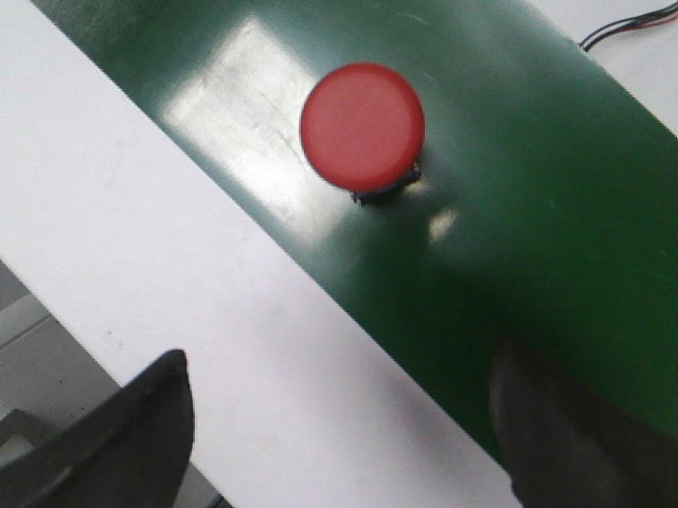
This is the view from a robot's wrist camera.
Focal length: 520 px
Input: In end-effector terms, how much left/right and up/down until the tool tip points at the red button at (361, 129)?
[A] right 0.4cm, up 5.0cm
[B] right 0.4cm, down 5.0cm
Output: [A]
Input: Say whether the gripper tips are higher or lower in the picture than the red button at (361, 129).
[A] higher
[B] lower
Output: [B]
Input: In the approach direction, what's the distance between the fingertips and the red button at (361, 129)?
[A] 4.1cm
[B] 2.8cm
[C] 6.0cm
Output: [A]
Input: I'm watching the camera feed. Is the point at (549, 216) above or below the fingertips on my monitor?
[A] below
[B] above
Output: [B]
